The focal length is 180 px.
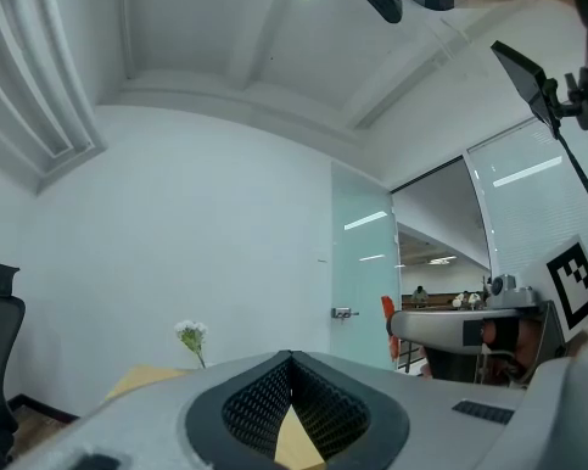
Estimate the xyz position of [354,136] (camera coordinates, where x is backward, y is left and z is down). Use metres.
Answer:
(-2.427, -0.845, -1.391)

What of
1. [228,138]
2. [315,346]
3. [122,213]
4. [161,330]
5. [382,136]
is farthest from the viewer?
[382,136]

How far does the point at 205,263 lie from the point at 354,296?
1.175 meters

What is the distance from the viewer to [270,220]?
1379mm

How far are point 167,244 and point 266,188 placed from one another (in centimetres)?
82.6

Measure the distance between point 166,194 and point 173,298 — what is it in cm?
70.8

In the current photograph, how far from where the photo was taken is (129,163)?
1.054 m

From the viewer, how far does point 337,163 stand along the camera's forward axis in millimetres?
1770

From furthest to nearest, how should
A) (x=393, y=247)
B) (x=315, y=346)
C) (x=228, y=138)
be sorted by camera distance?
(x=393, y=247), (x=228, y=138), (x=315, y=346)

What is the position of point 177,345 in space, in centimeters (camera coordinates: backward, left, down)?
(-87.4, 71.6, 65.1)

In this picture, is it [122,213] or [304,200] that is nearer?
[122,213]

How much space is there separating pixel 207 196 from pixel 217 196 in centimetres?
6.9

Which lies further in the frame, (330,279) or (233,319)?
(330,279)

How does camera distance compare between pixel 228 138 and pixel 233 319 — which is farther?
pixel 228 138

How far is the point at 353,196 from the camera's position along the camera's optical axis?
172.9 cm

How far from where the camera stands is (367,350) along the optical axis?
1330 millimetres

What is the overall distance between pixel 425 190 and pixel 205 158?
3.065 meters

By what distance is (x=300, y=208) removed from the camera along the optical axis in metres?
1.519

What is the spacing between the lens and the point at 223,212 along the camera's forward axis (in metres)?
1.248

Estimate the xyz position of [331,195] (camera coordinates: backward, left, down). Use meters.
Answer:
(-1.621, -0.332, -0.354)

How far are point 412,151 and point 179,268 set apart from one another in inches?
100.52

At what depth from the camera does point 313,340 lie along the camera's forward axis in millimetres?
1235

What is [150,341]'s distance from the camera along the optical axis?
81.4cm
